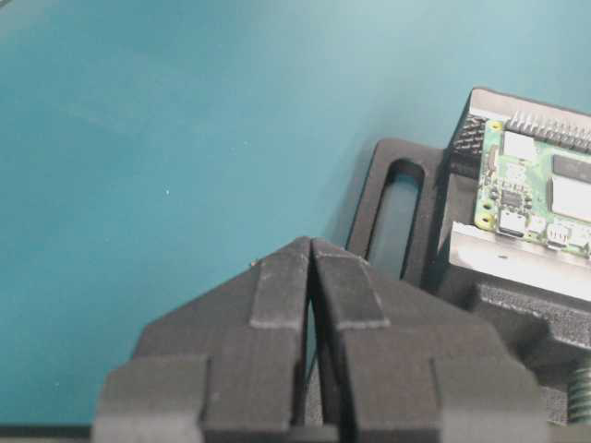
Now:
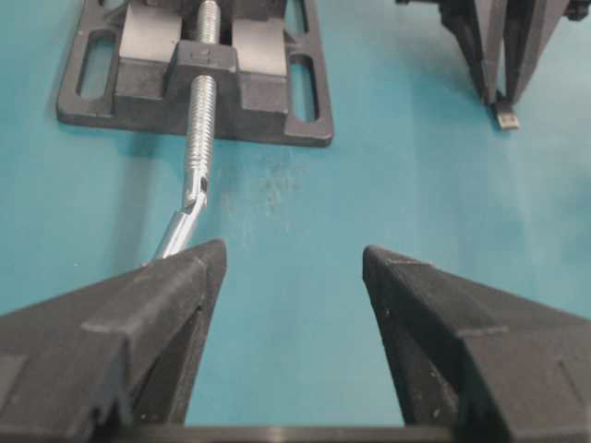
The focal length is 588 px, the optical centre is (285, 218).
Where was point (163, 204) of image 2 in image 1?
out of view
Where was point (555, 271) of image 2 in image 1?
out of view
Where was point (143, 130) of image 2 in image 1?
out of view
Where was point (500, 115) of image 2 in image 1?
out of view
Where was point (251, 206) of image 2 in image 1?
out of view
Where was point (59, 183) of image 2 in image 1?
out of view
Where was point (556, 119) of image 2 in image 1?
out of view
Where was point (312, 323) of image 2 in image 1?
out of view
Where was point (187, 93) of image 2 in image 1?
out of view
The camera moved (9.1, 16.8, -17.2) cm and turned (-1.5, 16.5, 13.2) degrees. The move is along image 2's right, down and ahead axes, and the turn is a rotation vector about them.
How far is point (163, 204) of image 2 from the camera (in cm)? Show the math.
Match in image 1: out of view, so can't triangulate
Estimated depth ≈ 30.5 cm
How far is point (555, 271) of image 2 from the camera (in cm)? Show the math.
Match in image 1: out of view, so can't triangulate
Estimated depth ≈ 32.9 cm
